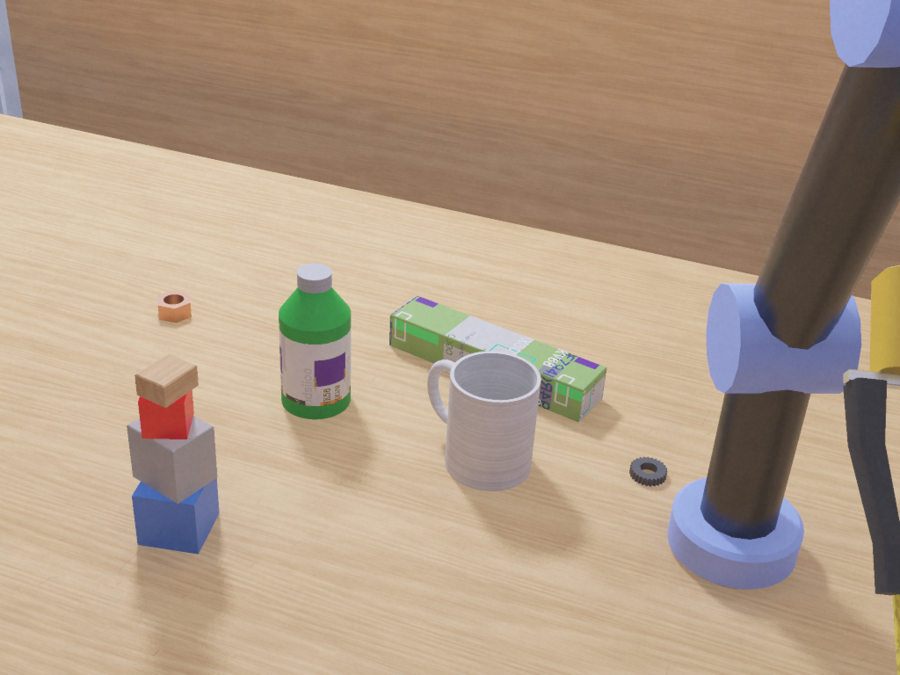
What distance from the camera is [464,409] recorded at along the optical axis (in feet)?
3.09

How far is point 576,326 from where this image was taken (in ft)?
3.96

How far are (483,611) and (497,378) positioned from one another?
0.22 meters

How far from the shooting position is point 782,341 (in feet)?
2.58

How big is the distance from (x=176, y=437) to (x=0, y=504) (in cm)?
18.7

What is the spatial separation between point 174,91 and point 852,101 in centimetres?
126.8

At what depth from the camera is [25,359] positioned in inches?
43.45

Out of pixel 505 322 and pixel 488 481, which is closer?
pixel 488 481

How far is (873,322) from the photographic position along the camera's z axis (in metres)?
0.61

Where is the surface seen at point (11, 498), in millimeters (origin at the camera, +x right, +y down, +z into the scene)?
(-352, 130, 937)

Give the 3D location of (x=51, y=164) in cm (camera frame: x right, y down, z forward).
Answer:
(-50.4, -21.8, 147.4)

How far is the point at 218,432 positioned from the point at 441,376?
221 millimetres

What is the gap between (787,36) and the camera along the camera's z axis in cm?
136.9

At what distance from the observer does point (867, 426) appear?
22.99 inches

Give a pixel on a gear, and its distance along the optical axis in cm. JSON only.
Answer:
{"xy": [646, 476], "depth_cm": 98.9}

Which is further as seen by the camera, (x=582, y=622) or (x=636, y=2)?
(x=636, y=2)

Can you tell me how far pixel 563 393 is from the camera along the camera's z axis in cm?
105.7

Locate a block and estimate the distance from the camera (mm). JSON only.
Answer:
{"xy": [166, 381], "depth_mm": 824}

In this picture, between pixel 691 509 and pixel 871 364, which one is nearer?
pixel 871 364
